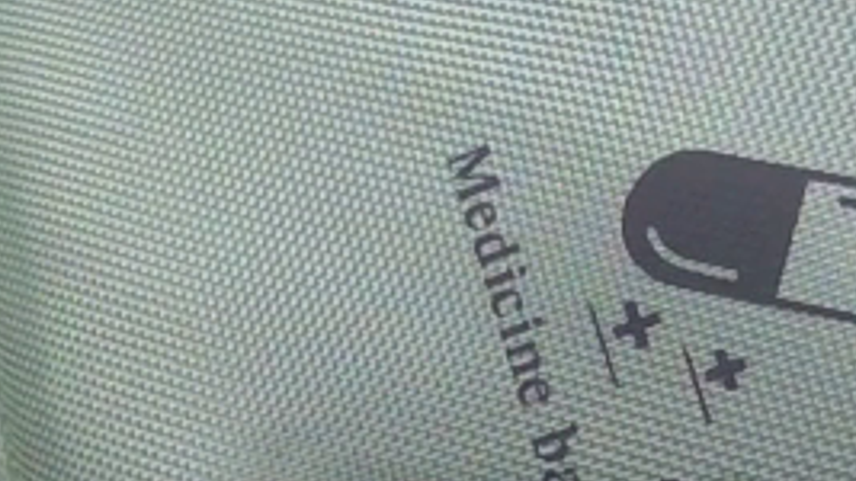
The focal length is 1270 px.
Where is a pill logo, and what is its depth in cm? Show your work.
Position in the image: (764, 232)
Edges: (782, 308), (807, 173)
Size in pixels = sqrt((807 - 782)**2 + (308 - 173)**2) = 137 px
Real size ~ 1.6 cm
Depth = focal length * real size / size in pixels = 1270 * 1.6 / 137 = 14.8 cm
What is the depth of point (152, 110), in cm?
18.2
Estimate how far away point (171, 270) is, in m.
0.177
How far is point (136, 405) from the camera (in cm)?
17.7
